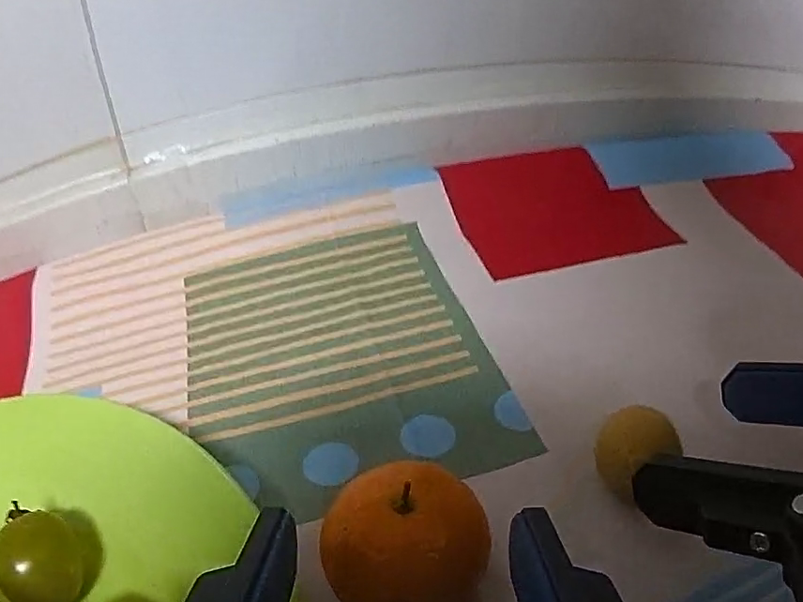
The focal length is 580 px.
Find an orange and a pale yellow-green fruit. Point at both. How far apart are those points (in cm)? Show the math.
Orange: pixel (406, 539), depth: about 12.0 cm
Pale yellow-green fruit: pixel (635, 433), depth: about 14.8 cm
Offset in the image plane: about 6.6 cm
Depth offset = 14.8 - 12.0 = 2.8 cm
Distance = sqrt(offset in the image plane^2 + depth offset^2) = sqrt(6.6^2 + 2.8^2) = 7.2 cm
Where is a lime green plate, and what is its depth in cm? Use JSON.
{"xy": [151, 505], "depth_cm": 14.8}
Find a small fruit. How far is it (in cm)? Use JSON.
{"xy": [36, 556], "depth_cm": 12.5}
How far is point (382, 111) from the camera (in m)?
0.270
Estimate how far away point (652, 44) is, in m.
0.282
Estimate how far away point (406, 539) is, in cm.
12.0
